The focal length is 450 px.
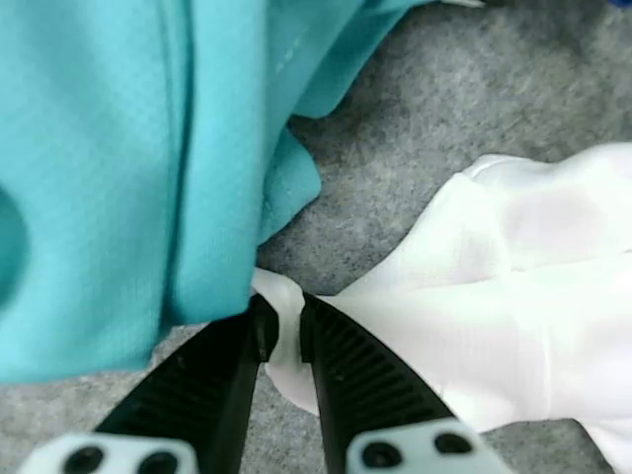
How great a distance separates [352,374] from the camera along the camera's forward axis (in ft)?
0.312

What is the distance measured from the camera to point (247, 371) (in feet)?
0.349

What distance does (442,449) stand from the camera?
0.075 metres

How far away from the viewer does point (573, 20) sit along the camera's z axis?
13.3cm

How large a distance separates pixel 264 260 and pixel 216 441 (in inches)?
3.08

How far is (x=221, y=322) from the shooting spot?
115 mm

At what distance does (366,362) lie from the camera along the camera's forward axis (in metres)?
0.098

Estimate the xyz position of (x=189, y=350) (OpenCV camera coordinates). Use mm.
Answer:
(-26, 27, 103)

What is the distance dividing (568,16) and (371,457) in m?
0.134

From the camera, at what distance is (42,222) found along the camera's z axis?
0.263 feet

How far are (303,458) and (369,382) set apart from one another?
91mm

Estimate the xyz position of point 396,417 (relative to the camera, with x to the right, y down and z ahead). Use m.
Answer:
(0.017, 0.034, 0.083)

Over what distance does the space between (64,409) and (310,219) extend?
0.106 metres

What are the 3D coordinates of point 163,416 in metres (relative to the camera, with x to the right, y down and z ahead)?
(-0.026, 0.034, 0.083)

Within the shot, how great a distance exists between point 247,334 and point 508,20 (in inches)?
4.58

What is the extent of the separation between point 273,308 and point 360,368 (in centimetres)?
3.5

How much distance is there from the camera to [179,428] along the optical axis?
0.265 feet

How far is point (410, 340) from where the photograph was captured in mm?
131
